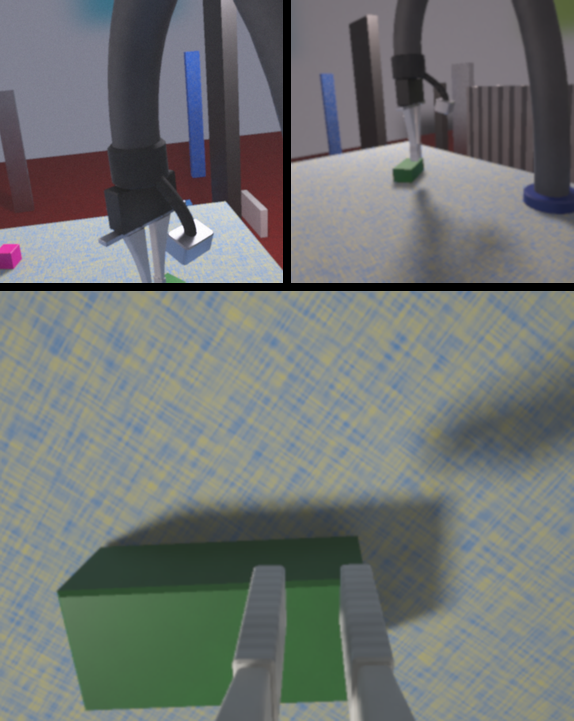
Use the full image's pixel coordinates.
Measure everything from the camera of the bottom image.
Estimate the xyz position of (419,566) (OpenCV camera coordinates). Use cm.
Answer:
(4.8, 2.1, 16.1)

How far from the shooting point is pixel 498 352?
13.2cm

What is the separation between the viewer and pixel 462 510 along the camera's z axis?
0.499 ft

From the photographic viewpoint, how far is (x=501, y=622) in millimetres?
167

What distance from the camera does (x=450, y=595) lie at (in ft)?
0.540

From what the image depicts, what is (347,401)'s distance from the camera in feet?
0.464

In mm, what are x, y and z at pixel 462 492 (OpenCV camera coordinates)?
(59, -5, 150)

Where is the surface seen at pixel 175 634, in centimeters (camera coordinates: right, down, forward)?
(-3.2, 3.7, 14.0)

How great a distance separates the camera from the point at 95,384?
5.70 inches

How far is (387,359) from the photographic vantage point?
13.6 centimetres

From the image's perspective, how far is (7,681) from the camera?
19.1 cm

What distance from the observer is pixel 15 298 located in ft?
0.449
